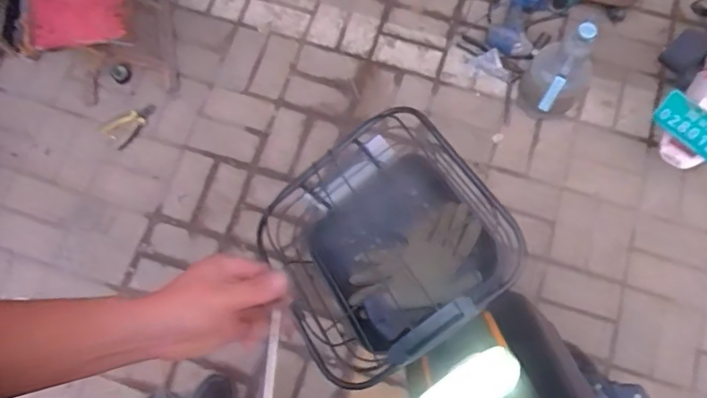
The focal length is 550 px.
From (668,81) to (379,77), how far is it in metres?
0.767

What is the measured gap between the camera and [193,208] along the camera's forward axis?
4.680 feet

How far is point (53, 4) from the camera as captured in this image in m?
1.302

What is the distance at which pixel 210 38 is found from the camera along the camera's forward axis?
1.548 m

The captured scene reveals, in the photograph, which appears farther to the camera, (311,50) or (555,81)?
(311,50)

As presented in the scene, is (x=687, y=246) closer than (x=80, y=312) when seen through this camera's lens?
No

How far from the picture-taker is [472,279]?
30.66 inches

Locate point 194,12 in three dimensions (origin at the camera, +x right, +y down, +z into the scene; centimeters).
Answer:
(-45.5, -53.5, 157.8)

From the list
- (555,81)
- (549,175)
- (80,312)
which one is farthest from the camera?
(549,175)

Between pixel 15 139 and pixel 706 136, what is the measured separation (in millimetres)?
1689

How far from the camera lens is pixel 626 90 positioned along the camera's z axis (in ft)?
4.875

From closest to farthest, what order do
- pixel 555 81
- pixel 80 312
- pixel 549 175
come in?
pixel 80 312, pixel 555 81, pixel 549 175

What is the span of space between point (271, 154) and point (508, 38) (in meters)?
0.711

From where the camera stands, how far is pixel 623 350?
1295 mm

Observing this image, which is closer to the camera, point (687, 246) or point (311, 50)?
point (687, 246)

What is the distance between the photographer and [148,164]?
145.6 centimetres

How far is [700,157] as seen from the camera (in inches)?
47.68

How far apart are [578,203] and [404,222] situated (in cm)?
70.8

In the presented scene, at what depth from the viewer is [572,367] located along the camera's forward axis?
0.709 m

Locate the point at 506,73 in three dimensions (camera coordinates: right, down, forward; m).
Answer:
(0.412, -0.340, 1.488)

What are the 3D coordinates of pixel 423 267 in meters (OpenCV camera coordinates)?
(0.106, 0.103, 0.828)

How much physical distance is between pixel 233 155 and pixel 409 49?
1.859ft

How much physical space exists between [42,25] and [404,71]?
2.938ft
